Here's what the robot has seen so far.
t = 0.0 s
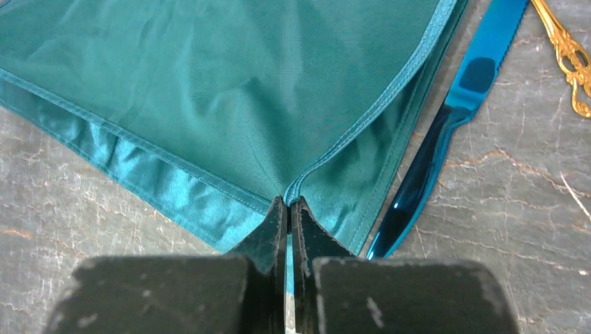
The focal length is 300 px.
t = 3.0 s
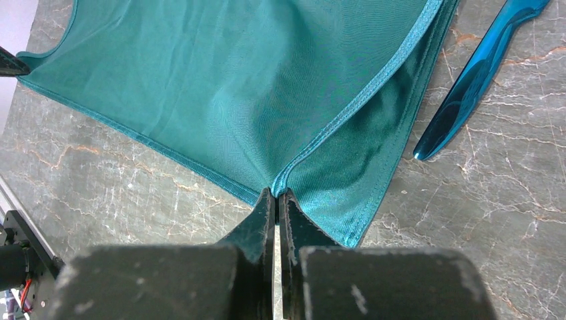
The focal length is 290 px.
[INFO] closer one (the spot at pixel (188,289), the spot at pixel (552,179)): The spot at pixel (188,289).
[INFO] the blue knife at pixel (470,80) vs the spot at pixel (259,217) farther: The blue knife at pixel (470,80).
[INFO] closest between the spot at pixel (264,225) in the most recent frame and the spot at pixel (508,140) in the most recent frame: The spot at pixel (264,225) in the most recent frame.
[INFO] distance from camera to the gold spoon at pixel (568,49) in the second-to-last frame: 0.157 m.
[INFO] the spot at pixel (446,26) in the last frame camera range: 0.187 m.
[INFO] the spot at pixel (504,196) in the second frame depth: 0.168 m.
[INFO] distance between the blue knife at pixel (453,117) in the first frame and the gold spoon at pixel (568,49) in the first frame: 0.063 m.
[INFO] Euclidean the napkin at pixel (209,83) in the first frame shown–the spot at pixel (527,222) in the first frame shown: 0.236 m.
